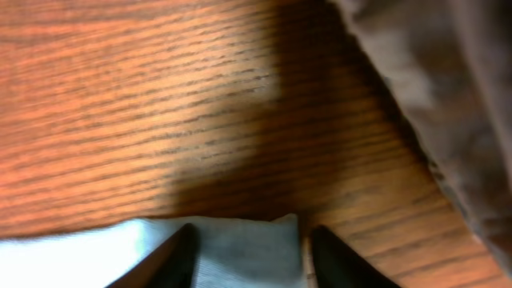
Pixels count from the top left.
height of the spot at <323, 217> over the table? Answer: Its height is 0.0 cm.
